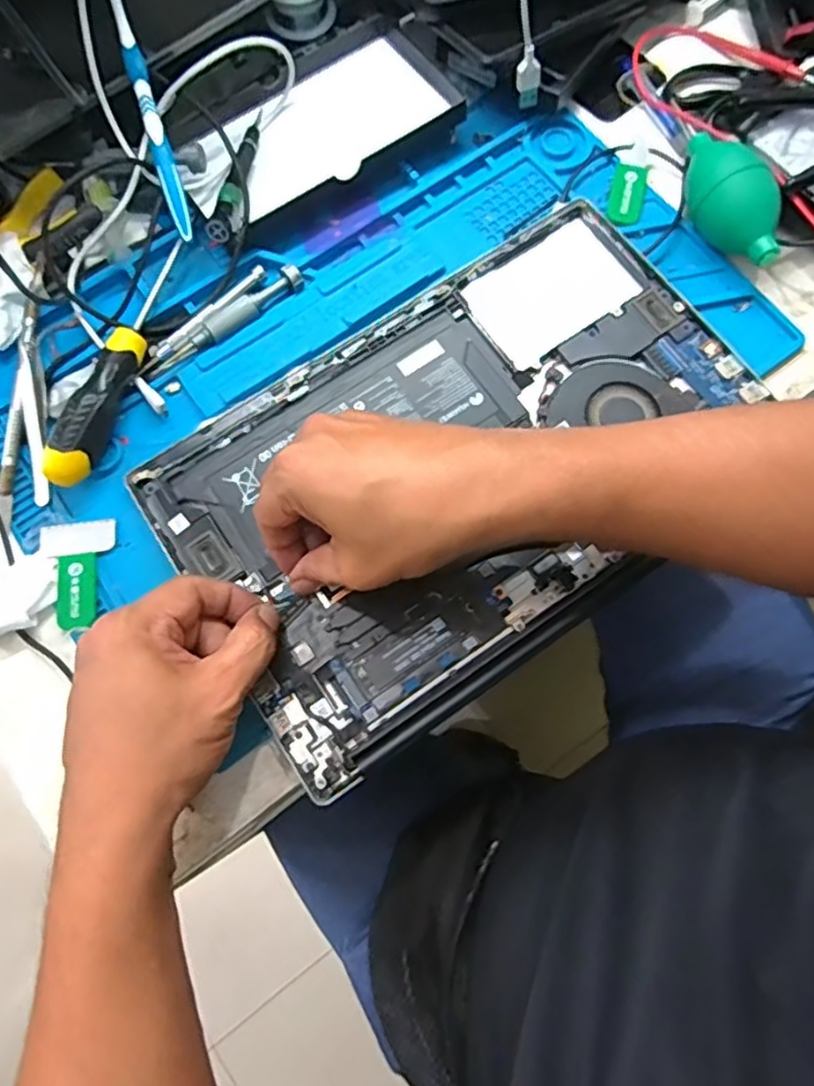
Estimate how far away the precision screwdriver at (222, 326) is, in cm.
42.6
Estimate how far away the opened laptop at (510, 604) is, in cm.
39.8
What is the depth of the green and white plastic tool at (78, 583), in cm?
39.0
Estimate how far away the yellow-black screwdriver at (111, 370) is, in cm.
41.0
